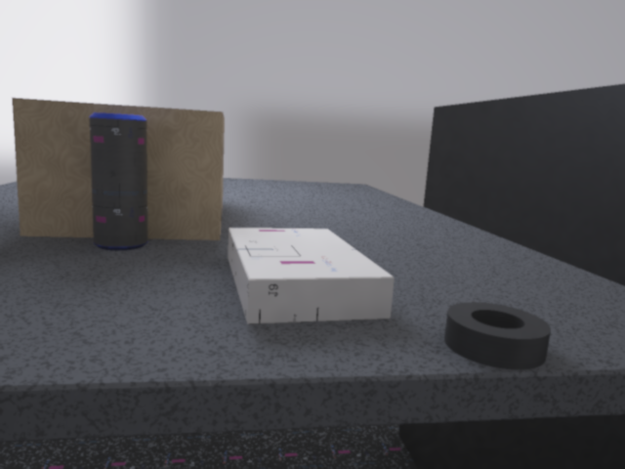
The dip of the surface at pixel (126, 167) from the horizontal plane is 90°.
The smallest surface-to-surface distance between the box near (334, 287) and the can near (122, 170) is 94 millimeters.
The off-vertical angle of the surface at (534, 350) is 0°.
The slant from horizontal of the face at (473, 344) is 90°.
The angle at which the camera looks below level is 12°.
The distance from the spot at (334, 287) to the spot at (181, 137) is 291 millimeters.
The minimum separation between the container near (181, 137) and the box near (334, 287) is 83 millimeters.
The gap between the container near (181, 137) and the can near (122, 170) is 9 millimeters.
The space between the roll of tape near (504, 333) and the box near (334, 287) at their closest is 40 millimeters.
